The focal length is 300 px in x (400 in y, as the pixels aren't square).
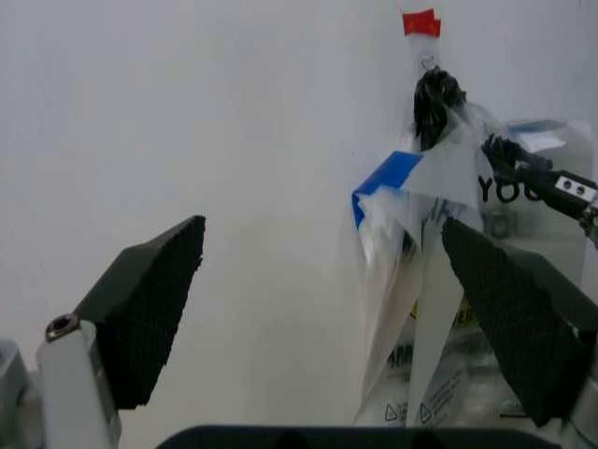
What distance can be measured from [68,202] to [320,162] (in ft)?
1.218

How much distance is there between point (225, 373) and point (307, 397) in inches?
5.16

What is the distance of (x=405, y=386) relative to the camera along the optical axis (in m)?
0.462

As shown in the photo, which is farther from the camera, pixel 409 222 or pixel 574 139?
pixel 574 139

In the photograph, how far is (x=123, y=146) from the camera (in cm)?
43.7

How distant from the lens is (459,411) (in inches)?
18.00

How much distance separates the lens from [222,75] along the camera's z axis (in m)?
0.444

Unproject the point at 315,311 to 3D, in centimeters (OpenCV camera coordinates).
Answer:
(2.6, 10.0, 47.0)

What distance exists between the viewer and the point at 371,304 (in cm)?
45.2

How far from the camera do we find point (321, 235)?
46.6 cm

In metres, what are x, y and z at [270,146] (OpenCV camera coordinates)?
(-0.042, -0.090, 0.454)

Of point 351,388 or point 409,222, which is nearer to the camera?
point 409,222

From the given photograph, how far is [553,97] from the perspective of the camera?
487mm

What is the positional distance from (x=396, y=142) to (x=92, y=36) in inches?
18.15

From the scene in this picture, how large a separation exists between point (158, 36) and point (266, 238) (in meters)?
0.270

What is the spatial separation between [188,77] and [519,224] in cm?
51.1

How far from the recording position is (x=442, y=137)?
1.421 ft

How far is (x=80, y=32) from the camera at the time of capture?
1.396 feet

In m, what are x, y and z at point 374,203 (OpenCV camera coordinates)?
(0.101, -0.023, 0.404)

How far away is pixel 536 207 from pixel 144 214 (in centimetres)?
57.4
